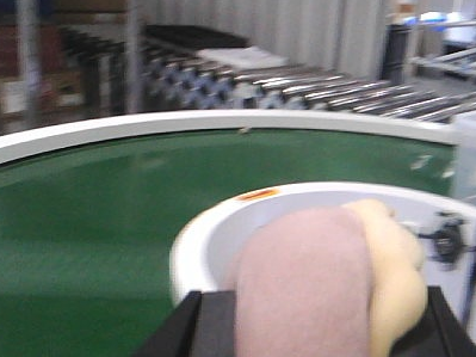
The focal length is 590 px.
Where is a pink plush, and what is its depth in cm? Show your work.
Pixel: (302, 277)
Endpoints: (235, 349), (368, 349)
Span in the image = 368 - 235 = 133 px
Real span ~ 2.5 cm
Depth = focal length * real span / span in the image = 590 * 2.5 / 133 = 11.1 cm
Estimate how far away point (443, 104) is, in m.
2.21
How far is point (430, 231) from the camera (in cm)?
107.2
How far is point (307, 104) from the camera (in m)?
2.15
